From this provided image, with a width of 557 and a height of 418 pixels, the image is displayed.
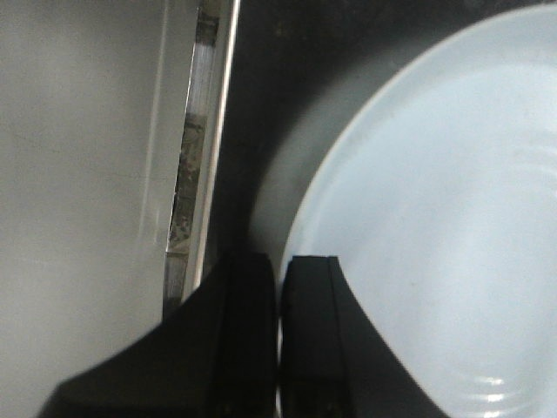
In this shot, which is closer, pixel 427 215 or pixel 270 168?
pixel 270 168

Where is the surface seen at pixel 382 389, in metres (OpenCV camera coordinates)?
(0.017, 0.030, 0.066)

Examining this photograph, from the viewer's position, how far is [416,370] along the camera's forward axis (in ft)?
0.53

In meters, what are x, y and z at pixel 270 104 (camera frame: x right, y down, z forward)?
(0.001, -0.024, 0.124)

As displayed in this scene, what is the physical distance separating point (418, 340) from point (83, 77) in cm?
84.4

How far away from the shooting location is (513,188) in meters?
0.17

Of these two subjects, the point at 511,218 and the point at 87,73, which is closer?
the point at 511,218

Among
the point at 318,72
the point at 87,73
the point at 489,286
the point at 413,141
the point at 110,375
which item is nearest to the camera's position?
the point at 110,375

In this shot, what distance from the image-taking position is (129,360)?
6.9cm

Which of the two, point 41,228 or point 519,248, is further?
point 41,228

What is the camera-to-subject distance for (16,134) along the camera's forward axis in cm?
79.5

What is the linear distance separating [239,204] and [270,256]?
1.8 cm

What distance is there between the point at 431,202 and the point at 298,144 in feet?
0.20

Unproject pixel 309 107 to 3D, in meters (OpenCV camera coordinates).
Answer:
(0.012, -0.024, 0.127)

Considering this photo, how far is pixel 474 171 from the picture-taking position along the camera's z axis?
0.523ft

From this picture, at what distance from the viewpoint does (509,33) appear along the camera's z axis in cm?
14.2

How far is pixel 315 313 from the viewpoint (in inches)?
3.49

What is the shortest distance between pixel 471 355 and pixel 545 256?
0.05 meters

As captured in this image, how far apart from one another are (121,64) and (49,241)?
39.8cm

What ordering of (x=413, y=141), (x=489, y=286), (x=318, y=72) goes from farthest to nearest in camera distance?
(x=489, y=286), (x=413, y=141), (x=318, y=72)

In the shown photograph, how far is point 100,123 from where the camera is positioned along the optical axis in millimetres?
838

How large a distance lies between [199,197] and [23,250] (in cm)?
89.4

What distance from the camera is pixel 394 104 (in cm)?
14.2
